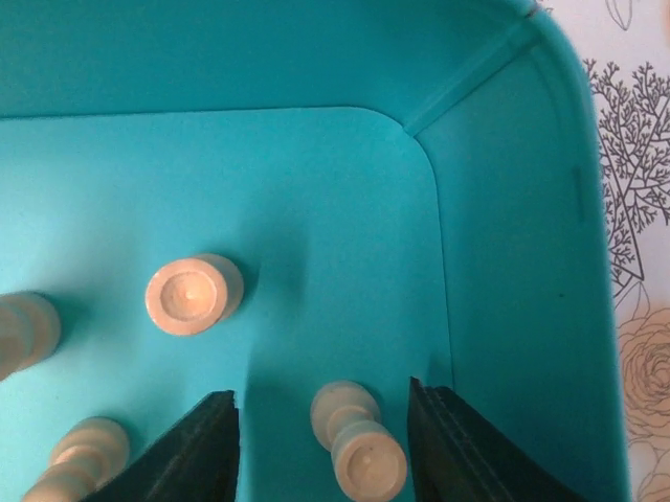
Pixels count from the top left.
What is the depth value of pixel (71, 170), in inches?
3.9 inches or so.
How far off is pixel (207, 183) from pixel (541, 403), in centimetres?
That's roughly 8.2 centimetres.
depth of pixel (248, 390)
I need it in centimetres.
The camera is 10.6 centimetres from pixel (248, 390).
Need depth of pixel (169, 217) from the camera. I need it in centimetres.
I'd estimate 10.4 centimetres.
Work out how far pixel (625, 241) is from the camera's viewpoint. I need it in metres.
It's 0.128 metres away.
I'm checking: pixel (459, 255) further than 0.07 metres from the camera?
Yes.
